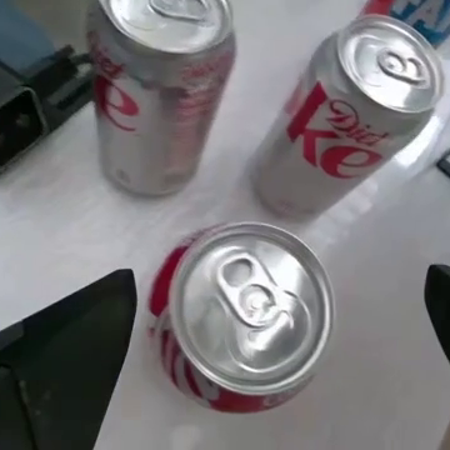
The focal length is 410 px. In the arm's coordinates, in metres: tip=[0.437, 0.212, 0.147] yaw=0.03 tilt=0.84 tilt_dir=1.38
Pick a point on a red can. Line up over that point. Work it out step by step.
Red can: at (240, 311)
Going straight down, the gripper lands at: (256, 318)
Gap right in the image ≈ -0.006 m
Gap up in the image ≈ 0.001 m
Image right, in the arm's axes = (cos(yaw), sin(yaw)) = (cos(0.03), sin(0.03)) = (1.000, 0.030)
Image up, in the arm's axes = (-sin(yaw), cos(yaw)) = (-0.030, 1.000)
Move = gap right × image right + gap up × image up = -0.006 × (1.000, 0.030) + 0.001 × (-0.030, 1.000) = (-0.006, 0.001) m
Goal = tip + move = (0.437, 0.212) + (-0.006, 0.001) = (0.431, 0.213) m
Length of the move = √((-0.006)² + 0.001²) = 0.006 m
Lined up before the move (within 0.02 m)? 0.006 < 0.02, so yes
